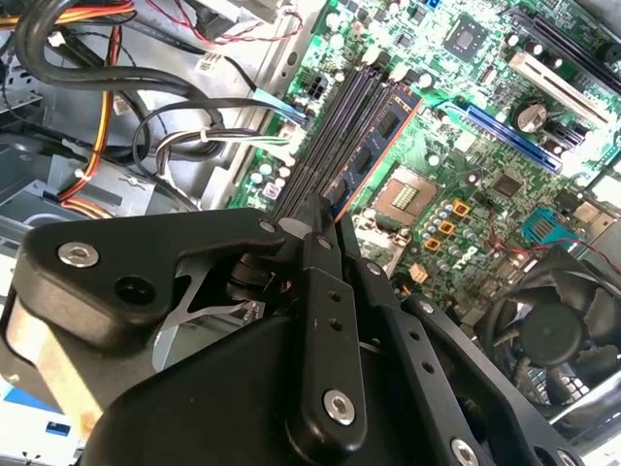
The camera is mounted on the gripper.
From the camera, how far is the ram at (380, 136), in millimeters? 149
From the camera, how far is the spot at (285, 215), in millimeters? 299
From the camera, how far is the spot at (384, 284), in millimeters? 117
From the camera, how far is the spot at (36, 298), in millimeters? 64
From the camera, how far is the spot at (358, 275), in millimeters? 119
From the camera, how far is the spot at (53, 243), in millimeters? 68
